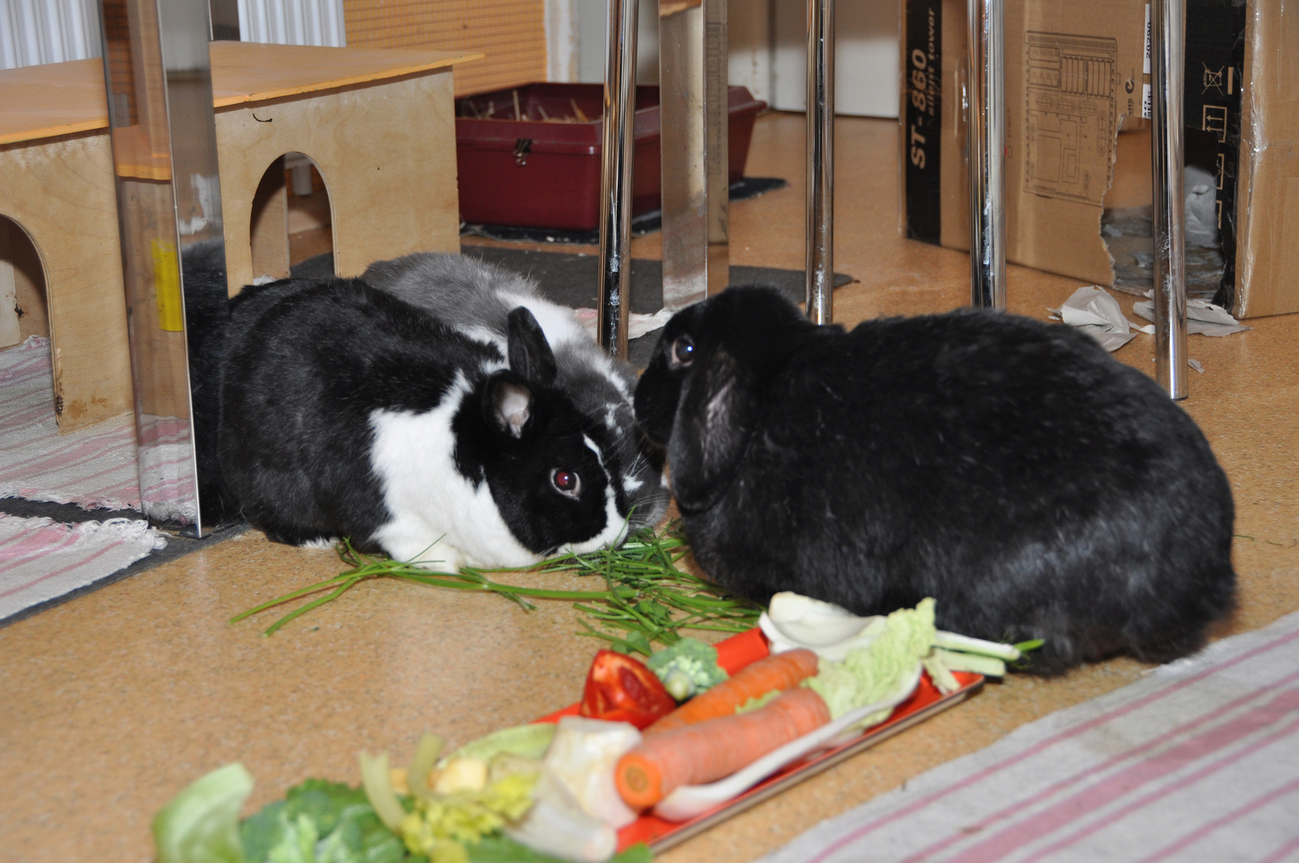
**i wonder if the carrot seen at (715, 748) is wider than 7 centimetres
(Y/N)**
N

**How long is the crumpled paper on floor seen at (1197, 317) physically, in cm? A rough figure will do. Say it as you would aloud.**
Ten centimetres

**Measure how far the maroon plastic litter box seen at (562, 153) and the crumpled paper on floor seen at (1197, 317) are from each other. Answer in cm. A rough figure will do. Say it as you would aloud.**
Sixty-seven centimetres

**Where along the depth axis is the maroon plastic litter box seen at (562, 153), counting from the camera, in cm? A rough figure will do. Say it as you would aloud.**
One hundred eighty-six centimetres

